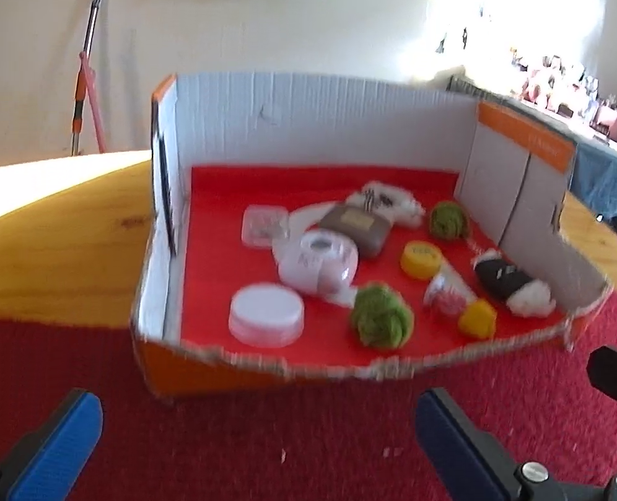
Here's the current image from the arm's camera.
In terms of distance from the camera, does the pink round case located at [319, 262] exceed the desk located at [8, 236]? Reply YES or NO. NO
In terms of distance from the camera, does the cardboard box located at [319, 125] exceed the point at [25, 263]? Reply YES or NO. YES
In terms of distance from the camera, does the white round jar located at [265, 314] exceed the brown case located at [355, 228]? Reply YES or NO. NO
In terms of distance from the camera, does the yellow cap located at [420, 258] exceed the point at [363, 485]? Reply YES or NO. YES
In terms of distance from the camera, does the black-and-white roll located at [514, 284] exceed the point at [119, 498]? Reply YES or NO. YES
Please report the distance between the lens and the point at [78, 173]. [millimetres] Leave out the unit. 363
